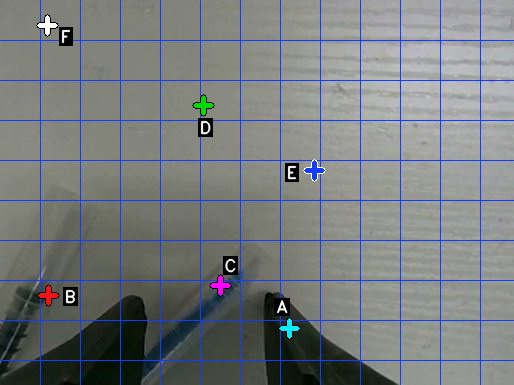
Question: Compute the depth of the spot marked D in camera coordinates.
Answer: Roughly 5.8 inches.

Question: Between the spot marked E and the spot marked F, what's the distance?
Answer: Around 3.4 inches.

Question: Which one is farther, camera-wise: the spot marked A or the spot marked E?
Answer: It's the spot marked E.

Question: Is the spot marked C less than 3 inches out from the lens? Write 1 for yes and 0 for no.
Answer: 0

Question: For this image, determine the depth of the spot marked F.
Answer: Looks like 5.9 inches.

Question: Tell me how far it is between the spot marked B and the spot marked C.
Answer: Roughly 2.1 inches in a straight line.

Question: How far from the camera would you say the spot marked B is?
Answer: The depth is 6.0 inches.

